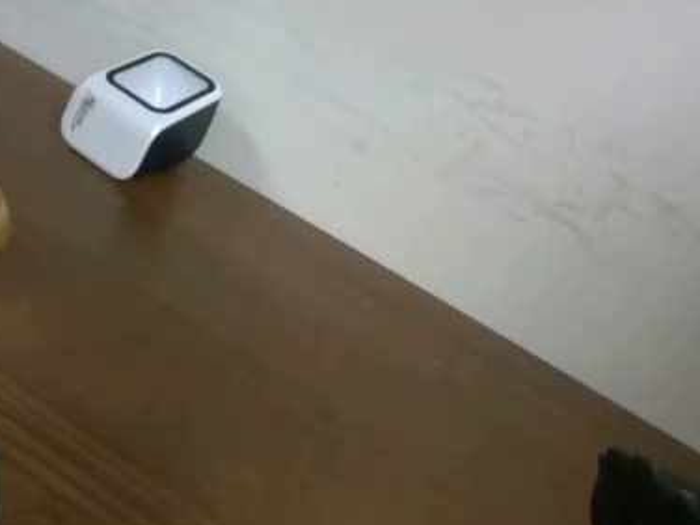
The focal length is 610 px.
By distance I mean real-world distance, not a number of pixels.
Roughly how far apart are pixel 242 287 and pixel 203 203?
125mm

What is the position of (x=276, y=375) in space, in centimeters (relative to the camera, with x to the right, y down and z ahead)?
(-5.1, 7.6, 40.6)

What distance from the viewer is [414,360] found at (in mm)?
520

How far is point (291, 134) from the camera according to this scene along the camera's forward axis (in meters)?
0.615

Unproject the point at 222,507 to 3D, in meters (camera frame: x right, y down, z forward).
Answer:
(-0.064, 0.122, 0.295)

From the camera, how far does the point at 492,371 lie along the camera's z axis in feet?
1.888

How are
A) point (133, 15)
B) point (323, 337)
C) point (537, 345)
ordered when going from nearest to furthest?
point (323, 337) → point (133, 15) → point (537, 345)

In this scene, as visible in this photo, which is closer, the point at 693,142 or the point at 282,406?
the point at 282,406

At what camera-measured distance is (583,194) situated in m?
0.592

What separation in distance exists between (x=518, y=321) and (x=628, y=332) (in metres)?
0.104

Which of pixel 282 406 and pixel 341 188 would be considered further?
pixel 341 188

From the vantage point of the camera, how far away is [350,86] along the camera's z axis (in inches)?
23.13

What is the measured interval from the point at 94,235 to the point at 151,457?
0.196 meters

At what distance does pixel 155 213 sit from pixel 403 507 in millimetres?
302

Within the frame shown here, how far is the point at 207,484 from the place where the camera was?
302mm

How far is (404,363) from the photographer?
0.505 metres

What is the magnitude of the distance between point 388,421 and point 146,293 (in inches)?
7.50

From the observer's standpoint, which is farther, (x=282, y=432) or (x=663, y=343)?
(x=663, y=343)

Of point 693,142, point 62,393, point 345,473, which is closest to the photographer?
point 62,393

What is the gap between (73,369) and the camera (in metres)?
0.315

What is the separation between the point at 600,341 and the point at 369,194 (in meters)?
0.277

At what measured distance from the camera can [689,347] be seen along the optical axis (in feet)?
2.076

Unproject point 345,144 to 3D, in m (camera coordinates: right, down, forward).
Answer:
(-0.006, -0.119, 0.610)
